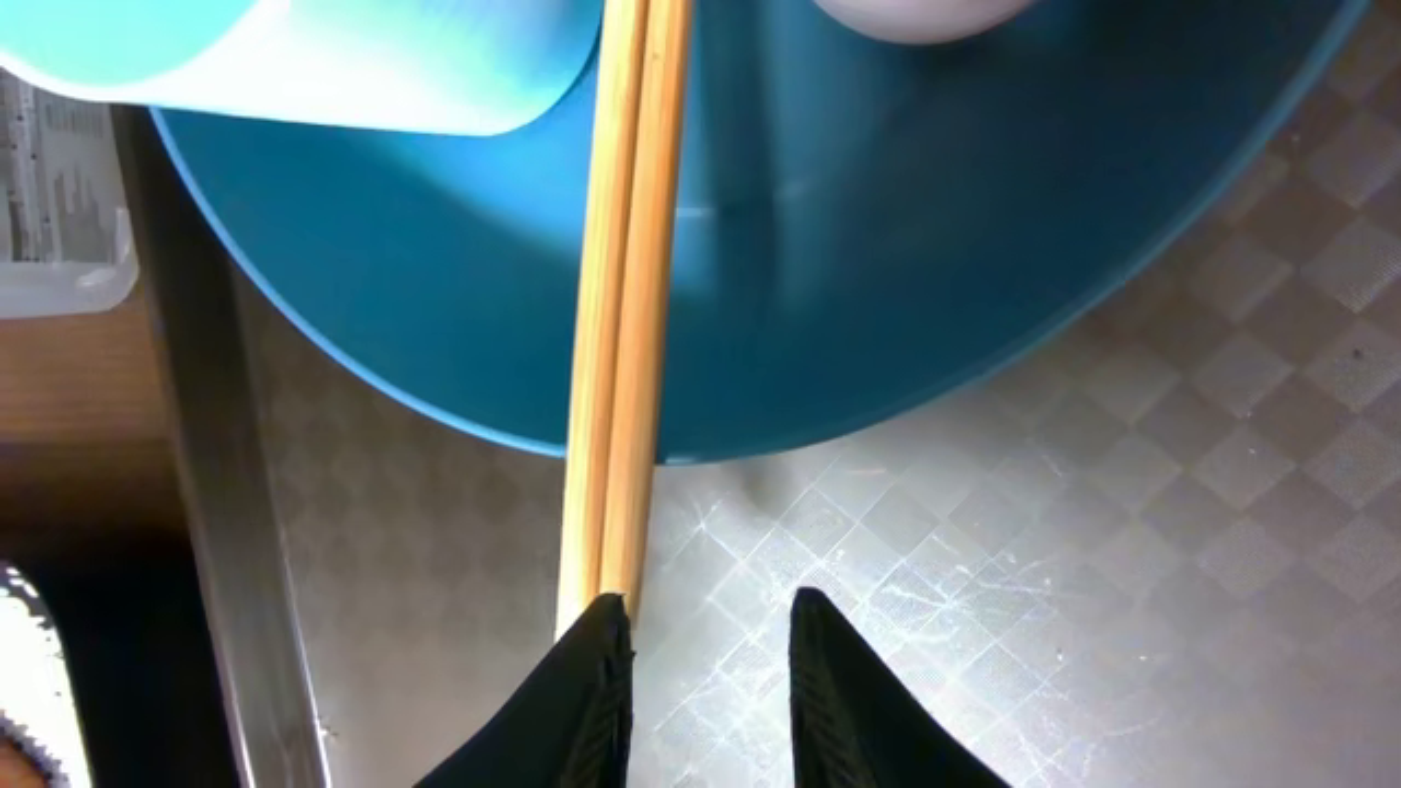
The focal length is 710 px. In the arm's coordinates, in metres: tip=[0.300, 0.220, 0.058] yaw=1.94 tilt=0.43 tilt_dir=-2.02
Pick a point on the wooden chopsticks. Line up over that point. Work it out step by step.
Wooden chopsticks: at (624, 329)
Where the gripper would land: (784, 513)
Error right in the picture ~ -0.015 m
Error up in the picture ~ 0.042 m
Picture right, in the arm's axes = (cos(yaw), sin(yaw)) = (cos(1.94), sin(1.94)) = (-0.361, 0.933)
Picture up, in the arm's axes = (-sin(yaw), cos(yaw)) = (-0.933, -0.361)
Move = error right * picture right + error up * picture up = -0.015 * (-0.361, 0.933) + 0.042 * (-0.933, -0.361) = (-0.034, -0.029) m
New position = tip + move = (0.300, 0.220) + (-0.034, -0.029) = (0.266, 0.191) m
Length of the move = sqrt((-0.034)**2 + (-0.029)**2) = 0.045 m
Lined up before the move (within 0.02 m)? 0.045 >= 0.02, so no
